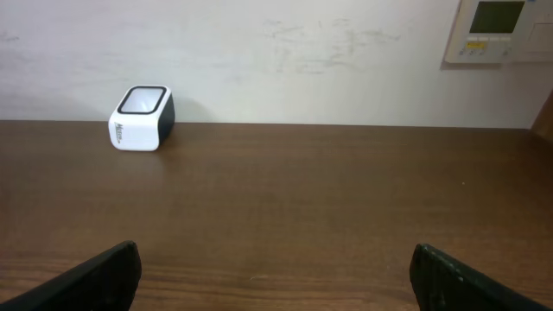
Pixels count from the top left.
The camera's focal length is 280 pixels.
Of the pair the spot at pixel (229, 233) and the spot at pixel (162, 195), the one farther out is the spot at pixel (162, 195).
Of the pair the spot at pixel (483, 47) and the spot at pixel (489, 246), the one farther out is the spot at pixel (483, 47).
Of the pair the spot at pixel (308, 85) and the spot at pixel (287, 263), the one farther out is the spot at pixel (308, 85).
